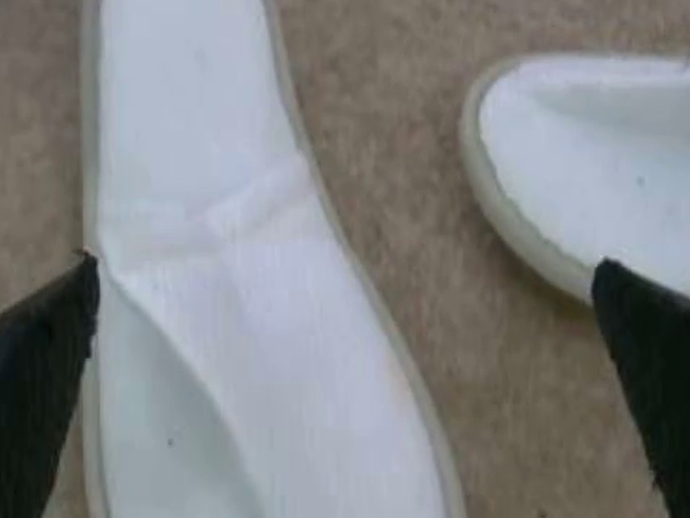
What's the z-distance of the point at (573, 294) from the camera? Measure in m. Roughly 0.251 m.
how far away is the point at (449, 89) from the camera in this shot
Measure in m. Roughly 0.316 m.
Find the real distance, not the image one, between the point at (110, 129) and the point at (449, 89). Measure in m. Roughly 0.150 m.
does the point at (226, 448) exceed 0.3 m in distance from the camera No.
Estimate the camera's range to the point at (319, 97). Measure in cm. Roughly 30.8 cm.
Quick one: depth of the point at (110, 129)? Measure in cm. Roughly 25.7 cm.
